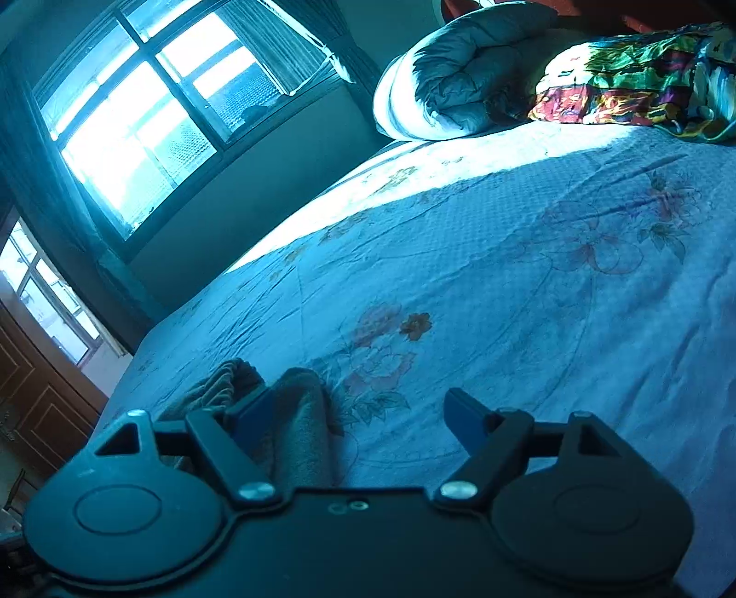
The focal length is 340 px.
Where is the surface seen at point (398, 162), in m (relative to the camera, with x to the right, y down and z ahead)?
(0.101, -0.407, 0.857)

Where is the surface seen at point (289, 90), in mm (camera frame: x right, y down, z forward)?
(-449, -1402, 1797)

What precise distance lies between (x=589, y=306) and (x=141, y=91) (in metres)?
2.349

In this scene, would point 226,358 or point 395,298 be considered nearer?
point 395,298

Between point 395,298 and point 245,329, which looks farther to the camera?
point 245,329

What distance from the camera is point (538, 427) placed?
0.083 m

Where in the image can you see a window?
(152, 110)

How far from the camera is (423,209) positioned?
1.600 ft

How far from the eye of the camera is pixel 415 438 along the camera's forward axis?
0.203 meters

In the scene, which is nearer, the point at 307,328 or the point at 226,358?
the point at 307,328

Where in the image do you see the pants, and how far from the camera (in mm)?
(295, 423), 232 mm

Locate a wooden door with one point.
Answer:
(32, 387)

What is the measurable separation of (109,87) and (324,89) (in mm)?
1326

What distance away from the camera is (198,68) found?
1.590 metres

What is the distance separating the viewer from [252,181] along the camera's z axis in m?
1.654

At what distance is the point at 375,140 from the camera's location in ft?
5.577

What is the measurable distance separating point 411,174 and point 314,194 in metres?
1.150

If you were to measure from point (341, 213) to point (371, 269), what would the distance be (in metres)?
0.389

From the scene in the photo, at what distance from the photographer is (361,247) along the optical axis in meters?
0.513

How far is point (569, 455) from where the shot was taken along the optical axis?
6.2cm
